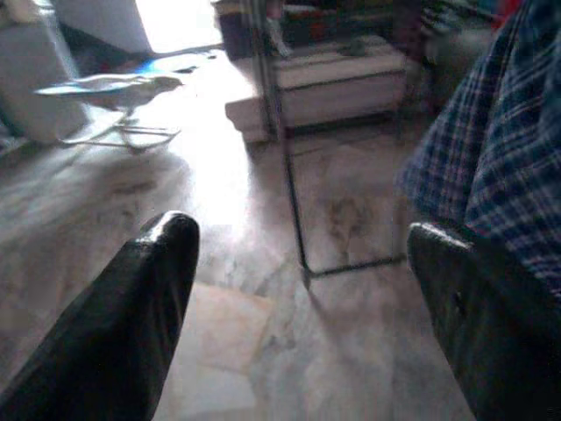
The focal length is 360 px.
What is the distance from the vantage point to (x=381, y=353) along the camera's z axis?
758mm

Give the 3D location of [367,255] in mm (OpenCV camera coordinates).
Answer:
(234, 123, 958)

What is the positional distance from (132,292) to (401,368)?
2.585ft

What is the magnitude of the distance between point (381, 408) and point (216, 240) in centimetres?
63.0

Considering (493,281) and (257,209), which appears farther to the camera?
(257,209)

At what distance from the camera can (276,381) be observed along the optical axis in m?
0.746

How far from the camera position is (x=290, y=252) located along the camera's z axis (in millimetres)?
1006

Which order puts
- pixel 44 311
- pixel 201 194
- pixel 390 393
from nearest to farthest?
pixel 390 393 → pixel 44 311 → pixel 201 194

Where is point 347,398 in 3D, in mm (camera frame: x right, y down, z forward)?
(133, 375, 701)

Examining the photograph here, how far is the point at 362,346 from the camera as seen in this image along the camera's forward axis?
77.4 cm

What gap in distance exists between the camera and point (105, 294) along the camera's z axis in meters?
0.061

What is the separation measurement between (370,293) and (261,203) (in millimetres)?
478

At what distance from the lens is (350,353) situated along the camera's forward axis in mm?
768

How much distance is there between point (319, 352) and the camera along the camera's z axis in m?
0.779

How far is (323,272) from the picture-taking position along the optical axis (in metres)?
0.882

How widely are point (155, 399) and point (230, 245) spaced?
995 millimetres

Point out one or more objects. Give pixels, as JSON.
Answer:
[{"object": "plaid cloth", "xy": [500, 167]}]

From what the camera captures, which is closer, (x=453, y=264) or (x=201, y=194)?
(x=453, y=264)
